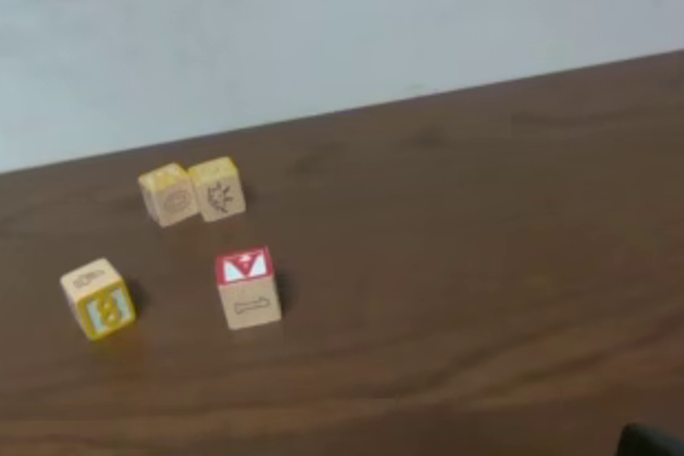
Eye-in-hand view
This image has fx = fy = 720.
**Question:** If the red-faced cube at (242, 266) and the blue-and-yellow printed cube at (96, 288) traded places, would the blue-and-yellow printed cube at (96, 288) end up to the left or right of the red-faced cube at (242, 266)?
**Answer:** right

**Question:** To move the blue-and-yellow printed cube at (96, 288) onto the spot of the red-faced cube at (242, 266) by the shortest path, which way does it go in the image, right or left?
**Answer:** right

